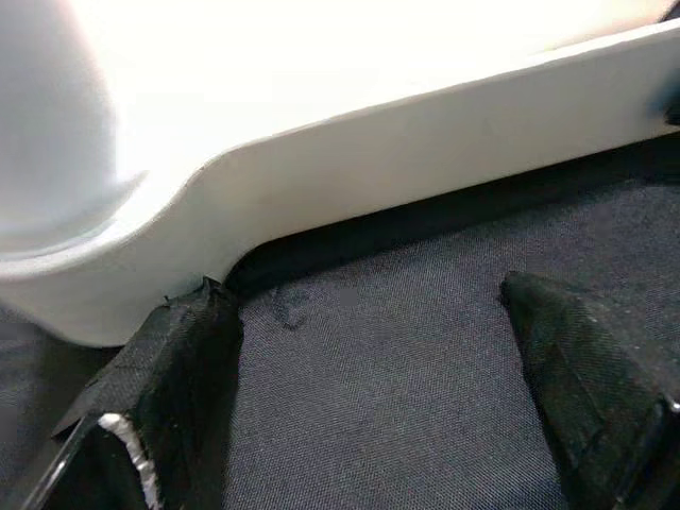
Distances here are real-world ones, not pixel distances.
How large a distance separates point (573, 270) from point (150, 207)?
0.099m

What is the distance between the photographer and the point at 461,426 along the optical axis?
0.291ft

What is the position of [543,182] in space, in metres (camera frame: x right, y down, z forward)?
(0.058, -0.021, 0.126)

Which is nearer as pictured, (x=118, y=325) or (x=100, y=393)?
(x=100, y=393)

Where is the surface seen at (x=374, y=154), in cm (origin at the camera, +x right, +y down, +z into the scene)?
(0.7, -2.2, 9.7)

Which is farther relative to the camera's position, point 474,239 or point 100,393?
point 474,239

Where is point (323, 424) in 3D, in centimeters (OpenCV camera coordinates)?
(-0.5, 3.6, 9.3)

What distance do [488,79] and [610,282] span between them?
0.057m

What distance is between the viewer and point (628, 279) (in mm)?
104

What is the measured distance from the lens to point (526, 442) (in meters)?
0.084

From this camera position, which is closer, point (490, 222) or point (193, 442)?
point (193, 442)

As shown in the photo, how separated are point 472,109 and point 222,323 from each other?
72mm

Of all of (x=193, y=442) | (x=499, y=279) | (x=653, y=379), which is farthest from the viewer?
(x=499, y=279)

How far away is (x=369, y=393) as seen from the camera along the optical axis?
0.315 ft

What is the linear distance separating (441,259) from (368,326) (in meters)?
0.033

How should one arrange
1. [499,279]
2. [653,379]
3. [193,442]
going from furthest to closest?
1. [499,279]
2. [193,442]
3. [653,379]

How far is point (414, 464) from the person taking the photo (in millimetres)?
85

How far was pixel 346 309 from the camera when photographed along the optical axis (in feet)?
0.338

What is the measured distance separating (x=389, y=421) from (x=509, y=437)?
0.079 feet

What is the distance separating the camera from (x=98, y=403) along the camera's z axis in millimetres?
60

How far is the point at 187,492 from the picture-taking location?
0.248 ft

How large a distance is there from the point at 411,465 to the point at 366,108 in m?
0.073

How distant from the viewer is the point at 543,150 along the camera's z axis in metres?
0.108
